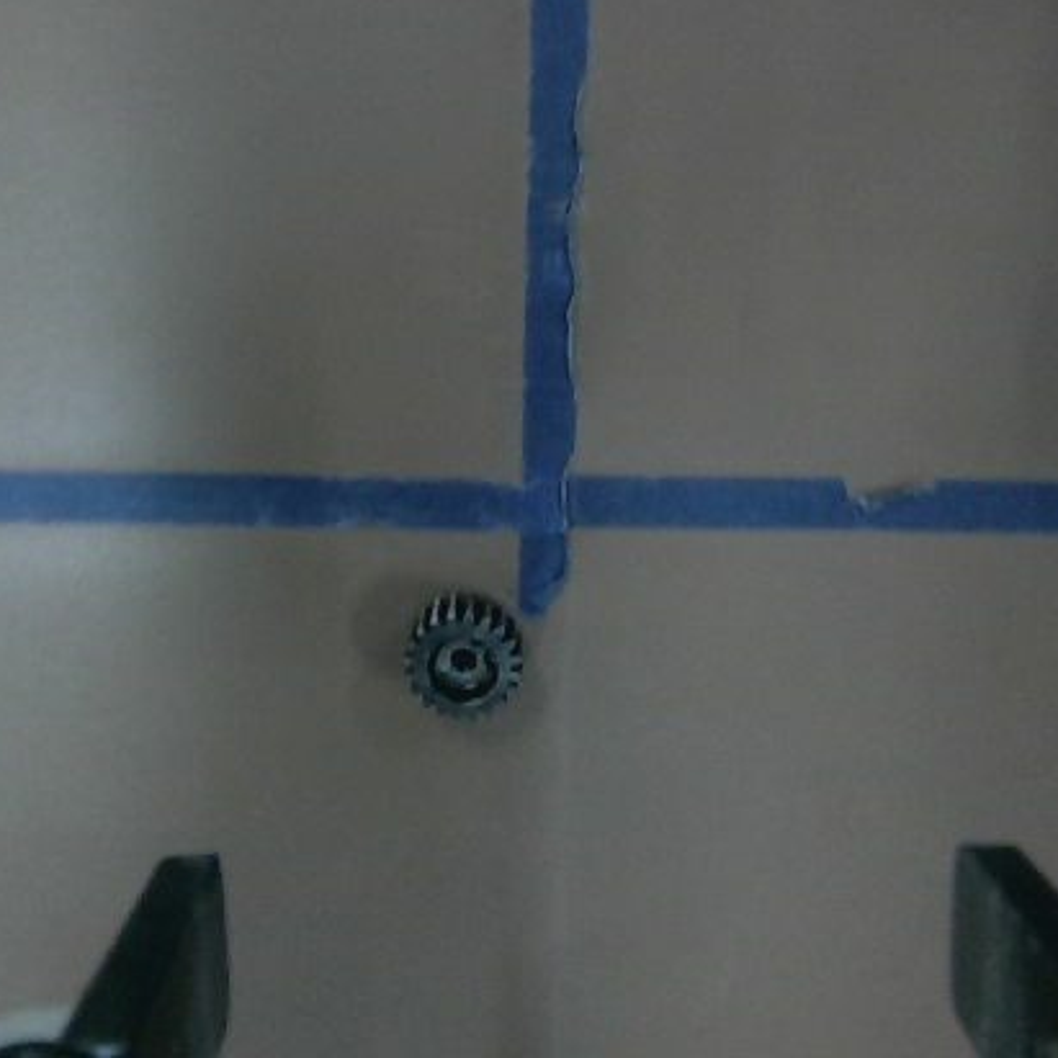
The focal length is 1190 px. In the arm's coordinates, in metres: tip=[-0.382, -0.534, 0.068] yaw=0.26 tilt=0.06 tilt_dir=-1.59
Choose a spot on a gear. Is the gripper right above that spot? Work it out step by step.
Gear: at (467, 660)
Going straight down, the gripper lands at: (562, 683)
Gap right in the picture ~ -0.018 m
Gap up in the picture ~ 0.007 m
Picture right, in the arm's axes = (cos(yaw), sin(yaw)) = (cos(0.26), sin(0.26)) = (0.966, 0.257)
Picture up, in the arm's axes = (-sin(yaw), cos(yaw)) = (-0.257, 0.966)
Move = gap right * picture right + gap up * picture up = -0.018 * (0.966, 0.257) + 0.007 * (-0.257, 0.966) = (-0.019, 0.002) m
Target = tip + move = (-0.382, -0.534) + (-0.019, 0.002) = (-0.401, -0.532) m
Distance to move = sqrt((-0.019)**2 + 0.002**2) = 0.019 m
Lined up (within 0.02 m)? 0.019 < 0.02, so yes
